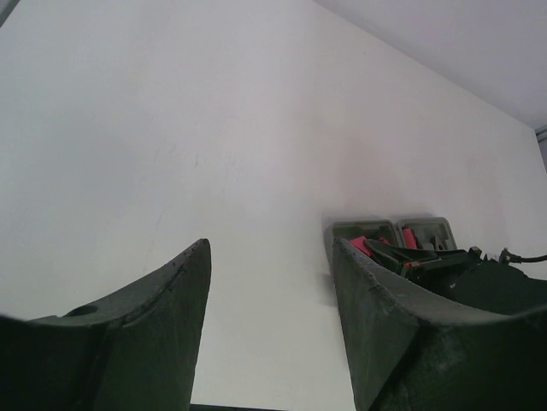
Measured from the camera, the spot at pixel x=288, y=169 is 48 centimeters away.
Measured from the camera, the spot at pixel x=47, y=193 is 33 centimeters away.
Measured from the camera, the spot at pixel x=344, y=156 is 54 centimeters away.
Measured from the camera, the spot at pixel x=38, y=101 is 36 centimeters away.
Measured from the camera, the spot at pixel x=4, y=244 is 30 centimeters away.
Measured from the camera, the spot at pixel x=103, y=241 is 34 centimeters away.
